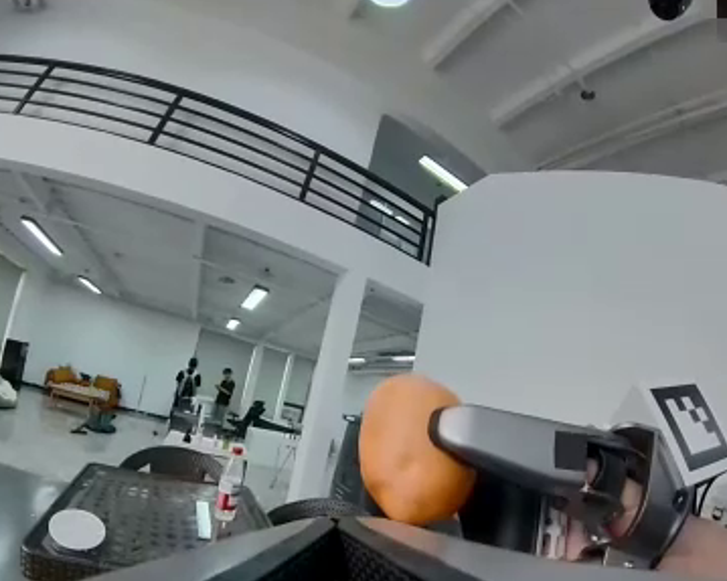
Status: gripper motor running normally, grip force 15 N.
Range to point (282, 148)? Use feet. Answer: 9.9 ft
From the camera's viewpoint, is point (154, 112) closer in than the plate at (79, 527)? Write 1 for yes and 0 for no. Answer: 0
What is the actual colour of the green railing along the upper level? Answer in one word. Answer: Black
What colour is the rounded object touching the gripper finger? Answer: The rounded object is orange.
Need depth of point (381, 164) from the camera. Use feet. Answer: 16.1 ft
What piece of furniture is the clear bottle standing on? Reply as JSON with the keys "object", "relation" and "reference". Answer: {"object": "bottle", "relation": "on", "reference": "table"}
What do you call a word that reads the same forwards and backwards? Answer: A palindrome
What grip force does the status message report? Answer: 15 N
